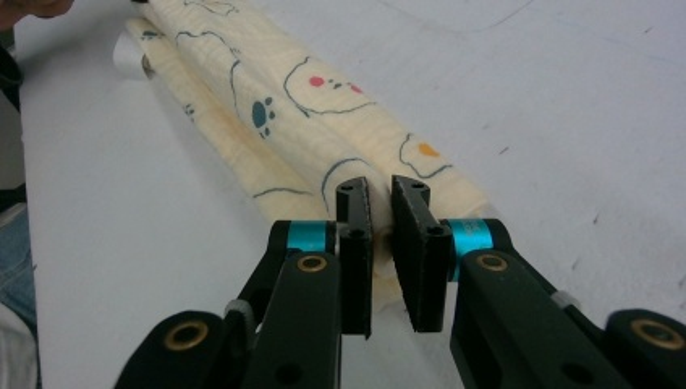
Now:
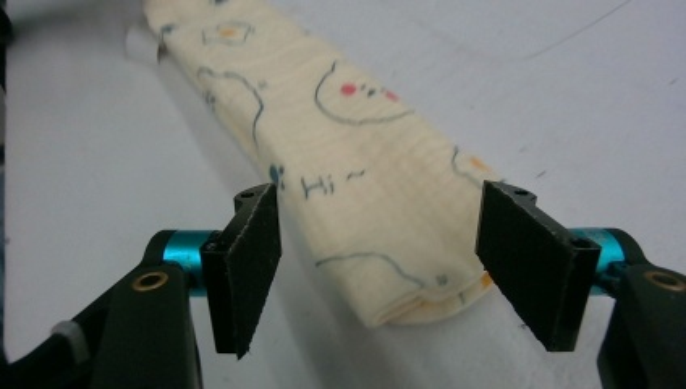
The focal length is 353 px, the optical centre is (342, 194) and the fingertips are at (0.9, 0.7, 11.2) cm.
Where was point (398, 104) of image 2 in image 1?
[361, 96]
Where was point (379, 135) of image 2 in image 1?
[338, 124]
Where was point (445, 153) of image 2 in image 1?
[396, 141]
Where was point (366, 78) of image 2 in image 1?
[333, 74]
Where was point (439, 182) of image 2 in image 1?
[384, 171]
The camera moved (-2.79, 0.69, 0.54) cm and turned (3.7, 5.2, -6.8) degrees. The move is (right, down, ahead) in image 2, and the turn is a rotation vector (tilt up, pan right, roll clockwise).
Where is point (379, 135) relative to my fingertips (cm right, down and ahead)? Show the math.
In image 1: (338, 124)
Lens distortion: small
With the camera's turn undone = (338, 124) rotated by (-3.7, -5.2, 6.8) degrees = (313, 145)
Disparity in x = 313 − 379 = -66 px
Pixels from centre = 313 − 342 = -29 px
Depth = (focal length × move right − pixels from centre × move ahead) ÷ disparity = (353 × (-2.79) − (-29) × 0.54) ÷ (-66) = (-984.87 − (-15.66)) ÷ (-66) = -969.21 ÷ (-66) = 14.7 cm
Right of the camera = (x − centre x) × depth ÷ focal length = (379 − 342) × 14.7 ÷ 353 = 1.5 cm
Down from the camera = (y − centre y) × depth ÷ focal length = (135 − 194) × 14.7 ÷ 353 = -2.5 cm
Offset = (right, down, depth) − fingertips = (1.5, -2.5, 14.7) − (0.9, 0.7, 11.2) = (0.6, -3.2, 3.5) cm
Is that point where the fingertips would close? no
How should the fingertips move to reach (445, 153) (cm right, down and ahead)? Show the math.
In image 1: (396, 141)
Lens distortion: small
With the camera's turn undone = (396, 141) rotated by (-3.7, -5.2, 6.8) degrees = (368, 169)
Disparity in x = 368 − 445 = -77 px
Pixels from centre = 368 − 342 = 26 px
Depth = (focal length × move right − pixels from centre × move ahead) ÷ disparity = (353 × (-2.79) − 26 × 0.54) ÷ (-77) = (-984.87 − 14.04) ÷ (-77) = -998.91 ÷ (-77) = 13.0 cm
Right of the camera = (x − centre x) × depth ÷ focal length = (445 − 342) × 13.0 ÷ 353 = 3.8 cm
Down from the camera = (y − centre y) × depth ÷ focal length = (153 − 194) × 13.0 ÷ 353 = -1.5 cm
Offset = (right, down, depth) − fingertips = (3.8, -1.5, 13.0) − (0.9, 0.7, 11.2) = (2.9, -2.2, 1.8) cm
Is that point where the fingertips would close? no
